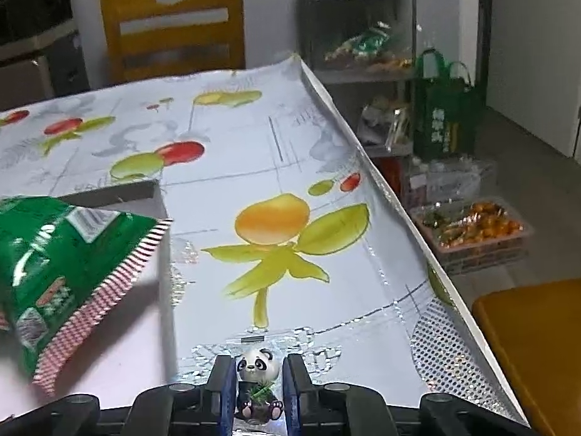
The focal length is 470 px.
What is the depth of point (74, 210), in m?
0.218
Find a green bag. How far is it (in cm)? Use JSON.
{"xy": [447, 103], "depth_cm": 141.3}
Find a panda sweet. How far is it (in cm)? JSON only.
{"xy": [259, 406], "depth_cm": 13.2}
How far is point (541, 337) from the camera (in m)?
0.602
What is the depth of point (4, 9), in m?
1.159
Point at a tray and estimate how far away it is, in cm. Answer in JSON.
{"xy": [127, 355], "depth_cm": 22.8}
